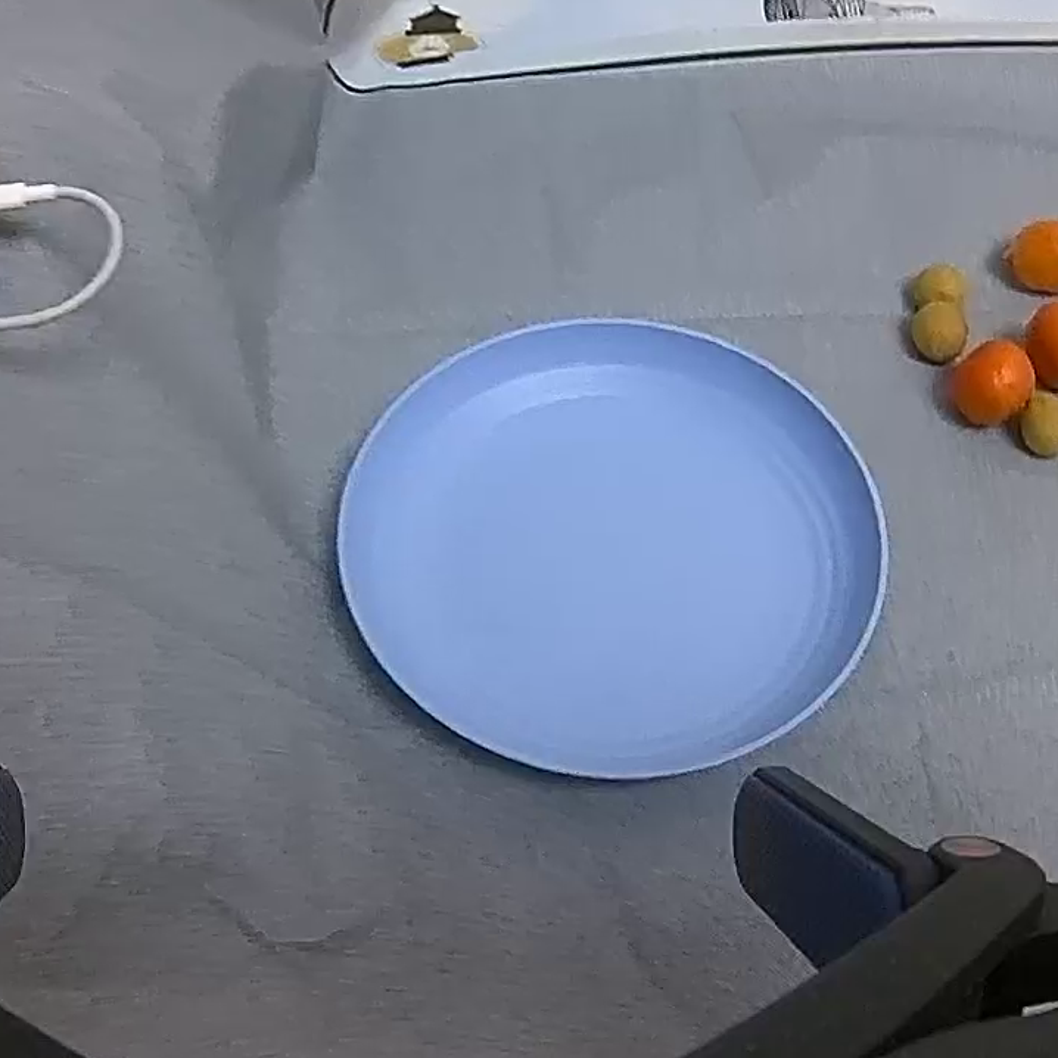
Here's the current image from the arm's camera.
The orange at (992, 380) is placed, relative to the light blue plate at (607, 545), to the right in this shot.
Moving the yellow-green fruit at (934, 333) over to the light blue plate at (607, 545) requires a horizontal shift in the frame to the left.
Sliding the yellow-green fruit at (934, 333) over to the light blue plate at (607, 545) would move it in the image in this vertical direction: down.
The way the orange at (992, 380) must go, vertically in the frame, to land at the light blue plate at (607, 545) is down.
